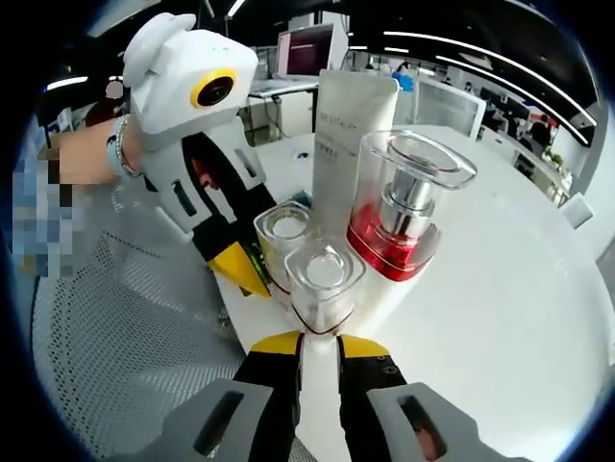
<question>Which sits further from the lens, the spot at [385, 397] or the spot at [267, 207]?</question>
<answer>the spot at [267, 207]</answer>
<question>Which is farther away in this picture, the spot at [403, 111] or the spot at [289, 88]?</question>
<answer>the spot at [403, 111]</answer>
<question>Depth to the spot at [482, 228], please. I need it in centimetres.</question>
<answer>27.8 cm</answer>
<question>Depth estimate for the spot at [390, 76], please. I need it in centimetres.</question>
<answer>213.6 cm</answer>
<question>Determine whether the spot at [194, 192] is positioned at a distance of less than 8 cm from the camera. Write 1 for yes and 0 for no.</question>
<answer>0</answer>
